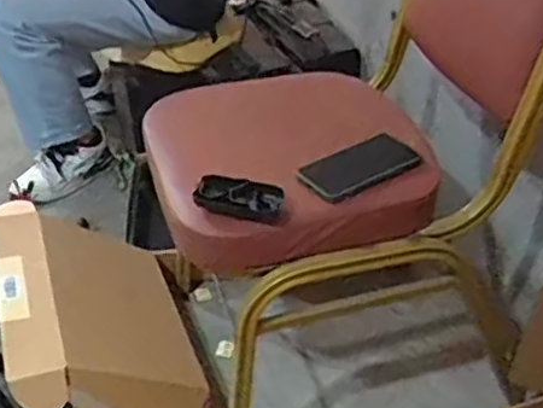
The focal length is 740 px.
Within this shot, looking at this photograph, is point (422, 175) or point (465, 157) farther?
point (465, 157)

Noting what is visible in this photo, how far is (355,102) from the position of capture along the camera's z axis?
1.226 metres

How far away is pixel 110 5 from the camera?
1546mm

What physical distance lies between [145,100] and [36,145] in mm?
278

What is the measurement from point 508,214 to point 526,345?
0.686 ft

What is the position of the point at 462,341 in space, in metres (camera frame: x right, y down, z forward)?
(0.348, 0.250, 1.364)

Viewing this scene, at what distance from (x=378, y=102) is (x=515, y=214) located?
0.284 m

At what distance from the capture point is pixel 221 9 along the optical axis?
1674 mm

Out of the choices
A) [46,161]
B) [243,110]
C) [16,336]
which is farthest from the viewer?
[46,161]

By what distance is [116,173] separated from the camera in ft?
5.992

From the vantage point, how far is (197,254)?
96.1cm

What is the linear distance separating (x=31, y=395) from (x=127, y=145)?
3.044 ft

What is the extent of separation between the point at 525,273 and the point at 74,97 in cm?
102.1

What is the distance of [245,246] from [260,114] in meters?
0.454

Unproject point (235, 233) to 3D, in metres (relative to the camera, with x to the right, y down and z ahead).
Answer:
(-0.045, 0.037, 0.924)

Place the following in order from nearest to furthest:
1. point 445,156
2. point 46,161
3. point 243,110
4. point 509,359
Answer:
point 509,359, point 243,110, point 445,156, point 46,161

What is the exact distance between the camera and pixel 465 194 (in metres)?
1.557

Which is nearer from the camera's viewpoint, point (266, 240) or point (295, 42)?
point (266, 240)

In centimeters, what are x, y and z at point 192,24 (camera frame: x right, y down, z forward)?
(-17.7, -40.2, 164.6)

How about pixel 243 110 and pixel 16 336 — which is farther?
pixel 243 110

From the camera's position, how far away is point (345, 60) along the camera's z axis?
177.0cm

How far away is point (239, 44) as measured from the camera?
1713 mm

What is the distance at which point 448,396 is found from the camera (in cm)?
127.7
